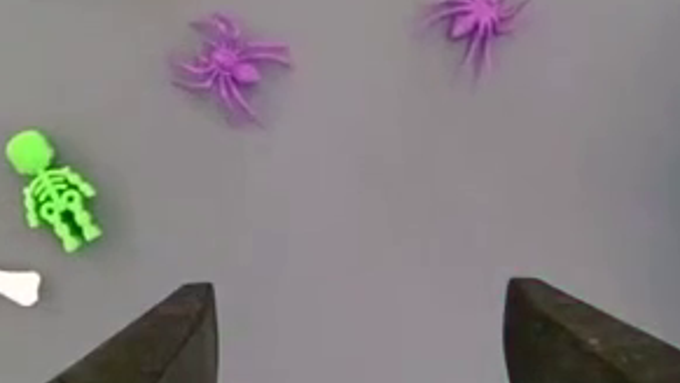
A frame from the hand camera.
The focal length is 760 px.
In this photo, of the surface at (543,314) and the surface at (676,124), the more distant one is the surface at (676,124).
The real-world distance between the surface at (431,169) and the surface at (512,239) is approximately 3.3 cm.
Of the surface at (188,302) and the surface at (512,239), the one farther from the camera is the surface at (512,239).
